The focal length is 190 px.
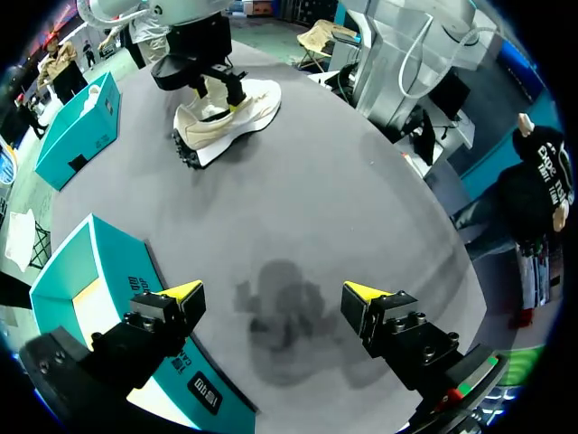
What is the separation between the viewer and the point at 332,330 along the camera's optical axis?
260 millimetres

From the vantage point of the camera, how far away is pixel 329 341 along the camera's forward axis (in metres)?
0.253

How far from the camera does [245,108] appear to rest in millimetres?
323

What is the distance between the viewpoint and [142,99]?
0.431 meters

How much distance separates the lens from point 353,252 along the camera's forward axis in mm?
310

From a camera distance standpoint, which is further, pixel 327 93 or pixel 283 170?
pixel 327 93

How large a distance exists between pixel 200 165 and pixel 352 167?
1.011 ft

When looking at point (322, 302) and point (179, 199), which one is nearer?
point (322, 302)

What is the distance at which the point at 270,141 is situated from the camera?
0.381 m

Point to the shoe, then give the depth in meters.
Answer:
[260,98], 0.345 meters

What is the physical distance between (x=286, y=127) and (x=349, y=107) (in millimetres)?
224

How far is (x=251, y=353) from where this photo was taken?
237 mm

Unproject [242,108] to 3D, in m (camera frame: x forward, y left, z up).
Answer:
(0.316, 0.075, 0.203)

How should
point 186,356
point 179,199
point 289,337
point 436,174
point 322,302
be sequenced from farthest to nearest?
point 436,174 → point 179,199 → point 322,302 → point 289,337 → point 186,356

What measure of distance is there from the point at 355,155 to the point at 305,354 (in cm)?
40.2

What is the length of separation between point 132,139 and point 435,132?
1.358 meters

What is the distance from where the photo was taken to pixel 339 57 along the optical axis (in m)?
0.945

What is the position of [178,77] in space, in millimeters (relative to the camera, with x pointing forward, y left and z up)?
(161, 127, 169)
